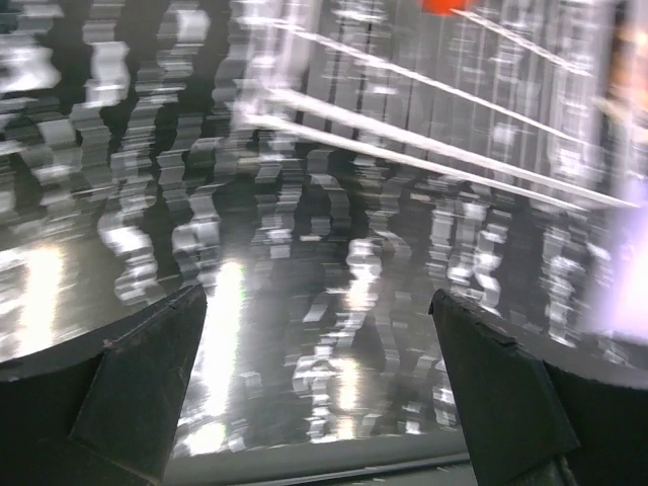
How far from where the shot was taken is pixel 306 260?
376mm

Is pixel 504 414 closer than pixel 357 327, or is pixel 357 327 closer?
pixel 504 414

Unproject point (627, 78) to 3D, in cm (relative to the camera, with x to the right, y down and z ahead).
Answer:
(44.6, -24.9, 57.7)

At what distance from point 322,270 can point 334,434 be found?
16.3 cm

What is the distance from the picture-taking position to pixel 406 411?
0.425 meters

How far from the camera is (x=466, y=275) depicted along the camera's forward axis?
18.16 inches

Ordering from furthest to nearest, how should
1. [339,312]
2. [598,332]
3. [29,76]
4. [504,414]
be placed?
[598,332] > [339,312] > [29,76] > [504,414]

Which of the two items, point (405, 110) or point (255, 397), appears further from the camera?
point (405, 110)

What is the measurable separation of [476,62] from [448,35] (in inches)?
1.92

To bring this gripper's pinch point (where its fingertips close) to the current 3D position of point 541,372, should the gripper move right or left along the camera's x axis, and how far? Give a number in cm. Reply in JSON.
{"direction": "right", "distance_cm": 4.5}

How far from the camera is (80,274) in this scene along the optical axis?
29.8 centimetres

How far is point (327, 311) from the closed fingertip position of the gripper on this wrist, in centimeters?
24.0

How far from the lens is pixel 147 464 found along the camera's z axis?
0.332ft

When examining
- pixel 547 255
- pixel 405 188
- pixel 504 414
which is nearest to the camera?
pixel 504 414

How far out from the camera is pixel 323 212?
38.4 cm

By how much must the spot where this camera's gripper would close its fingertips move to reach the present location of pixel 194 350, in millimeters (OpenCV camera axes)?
(-43, 17, -12)

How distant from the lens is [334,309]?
15.29 inches

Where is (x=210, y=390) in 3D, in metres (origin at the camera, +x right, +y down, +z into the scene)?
(-0.099, 0.124, 0.338)

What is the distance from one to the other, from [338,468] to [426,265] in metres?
0.229

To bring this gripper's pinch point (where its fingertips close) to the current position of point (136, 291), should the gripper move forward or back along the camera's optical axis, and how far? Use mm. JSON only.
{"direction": "forward", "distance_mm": 165}

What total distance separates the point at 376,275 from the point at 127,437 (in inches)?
13.10

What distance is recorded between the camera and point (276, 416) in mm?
363

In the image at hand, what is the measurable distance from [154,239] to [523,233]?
43.3cm

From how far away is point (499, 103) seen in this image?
48.5 centimetres

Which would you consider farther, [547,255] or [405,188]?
[547,255]

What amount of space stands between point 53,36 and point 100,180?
0.359 feet

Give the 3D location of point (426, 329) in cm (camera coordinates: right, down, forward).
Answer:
(11.2, 9.2, 43.6)
